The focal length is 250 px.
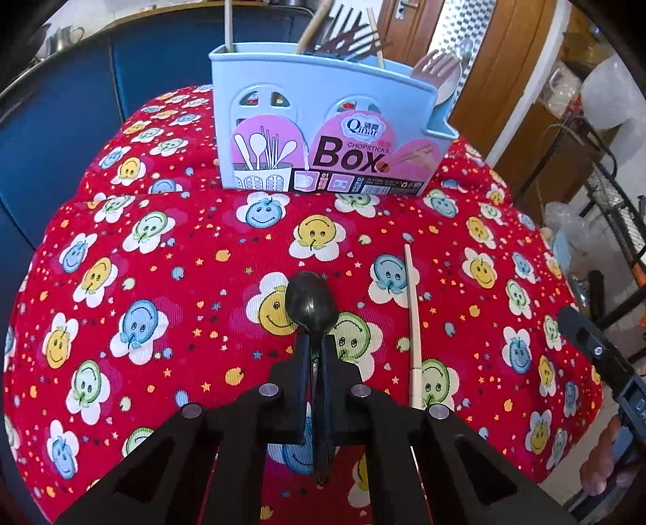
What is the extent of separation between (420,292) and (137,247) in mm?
196

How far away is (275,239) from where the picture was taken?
160 mm

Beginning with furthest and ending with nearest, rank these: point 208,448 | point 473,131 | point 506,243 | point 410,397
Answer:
point 473,131 > point 506,243 > point 410,397 > point 208,448

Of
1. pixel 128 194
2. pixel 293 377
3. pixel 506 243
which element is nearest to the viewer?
pixel 293 377

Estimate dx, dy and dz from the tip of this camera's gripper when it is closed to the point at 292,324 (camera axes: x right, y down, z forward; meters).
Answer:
(-0.013, -0.009, 0.001)

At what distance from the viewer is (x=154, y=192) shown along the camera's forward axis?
0.19 metres

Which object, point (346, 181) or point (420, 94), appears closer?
point (420, 94)

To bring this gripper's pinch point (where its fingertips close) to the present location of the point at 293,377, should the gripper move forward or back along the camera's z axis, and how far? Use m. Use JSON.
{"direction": "back", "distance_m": 0.044}

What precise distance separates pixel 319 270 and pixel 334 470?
4.48 inches

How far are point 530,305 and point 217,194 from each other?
0.930 ft

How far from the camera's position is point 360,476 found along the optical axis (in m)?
0.09

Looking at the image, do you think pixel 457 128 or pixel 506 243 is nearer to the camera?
pixel 506 243

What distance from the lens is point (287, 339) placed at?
0.13 metres

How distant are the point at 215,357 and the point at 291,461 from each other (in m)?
0.07

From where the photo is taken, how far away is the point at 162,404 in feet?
0.32

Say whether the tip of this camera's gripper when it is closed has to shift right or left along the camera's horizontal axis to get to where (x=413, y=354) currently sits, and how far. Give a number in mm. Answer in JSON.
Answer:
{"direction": "right", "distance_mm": 53}

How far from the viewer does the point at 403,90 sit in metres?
0.12

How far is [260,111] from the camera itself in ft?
0.42

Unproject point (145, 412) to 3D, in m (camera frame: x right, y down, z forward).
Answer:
(-0.089, 0.070, 0.092)

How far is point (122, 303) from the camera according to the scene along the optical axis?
0.12 m

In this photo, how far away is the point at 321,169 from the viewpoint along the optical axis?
17.4 cm

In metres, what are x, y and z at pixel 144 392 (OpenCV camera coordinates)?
(-0.091, 0.061, 0.097)

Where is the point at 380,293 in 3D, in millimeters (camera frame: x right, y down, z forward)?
(39, 10, 149)

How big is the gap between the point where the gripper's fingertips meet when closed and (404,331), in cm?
5.2

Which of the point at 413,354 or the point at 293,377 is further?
the point at 413,354

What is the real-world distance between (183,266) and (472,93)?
1570 mm

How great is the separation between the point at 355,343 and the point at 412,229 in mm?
105
